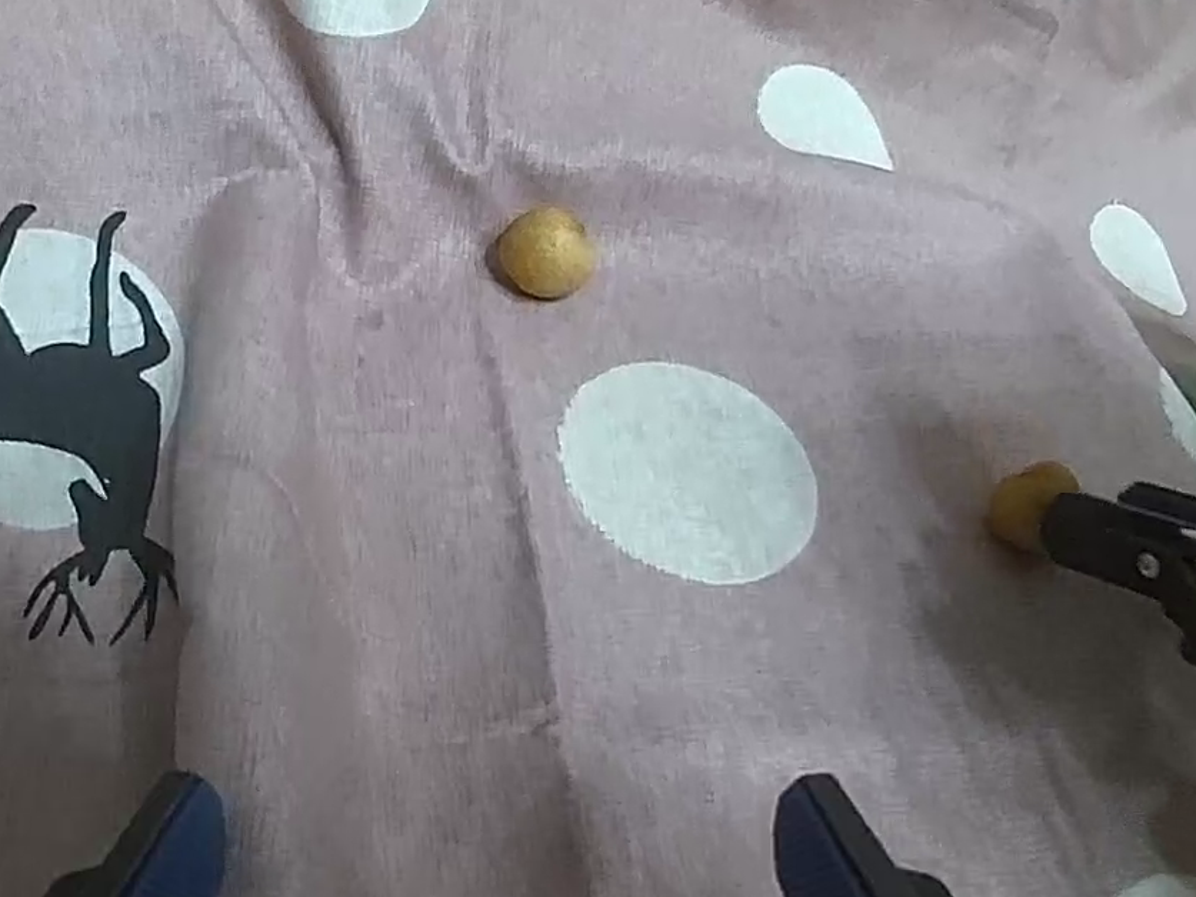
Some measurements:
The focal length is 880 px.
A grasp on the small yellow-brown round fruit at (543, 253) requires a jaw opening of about 1 in.
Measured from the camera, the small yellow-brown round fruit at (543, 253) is 9 in away.
